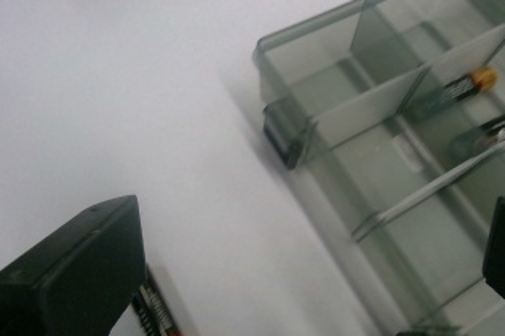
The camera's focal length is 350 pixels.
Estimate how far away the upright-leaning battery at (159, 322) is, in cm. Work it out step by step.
Physical size ≈ 1.3 cm
Opposite edges: (144, 330), (171, 317)
Apparent size = sqrt((171 - 144)^2 + (330 - 317)^2) = 30 px
Depth = focal length * physical size / apparent size = 350 * 1.3 / 30 = 15.2 cm
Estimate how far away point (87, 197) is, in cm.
17.8
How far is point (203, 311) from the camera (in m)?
0.162
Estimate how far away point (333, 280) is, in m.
0.168
